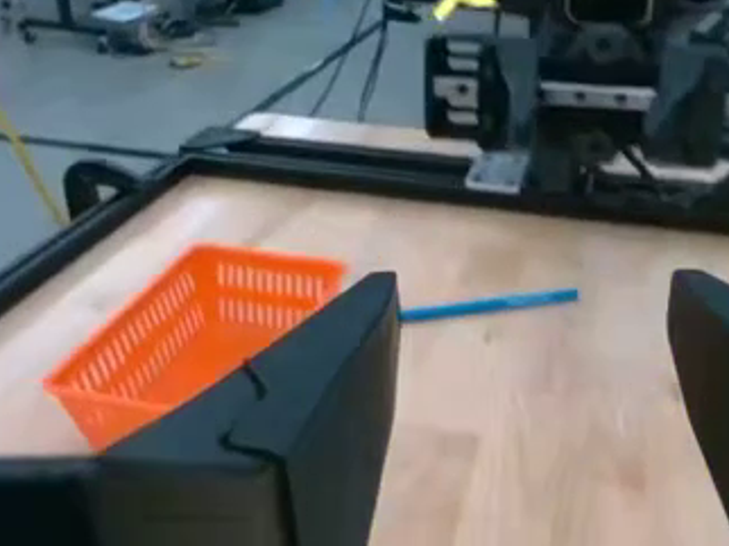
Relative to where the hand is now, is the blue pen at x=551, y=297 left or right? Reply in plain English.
Right, as far as I can tell.
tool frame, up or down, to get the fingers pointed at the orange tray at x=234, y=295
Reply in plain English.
Go down.
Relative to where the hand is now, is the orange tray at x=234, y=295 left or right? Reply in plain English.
Left, as far as I can tell.
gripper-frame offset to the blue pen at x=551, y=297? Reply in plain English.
Move the gripper 4.6 cm to the right, 21.4 cm down and 38.9 cm forward.
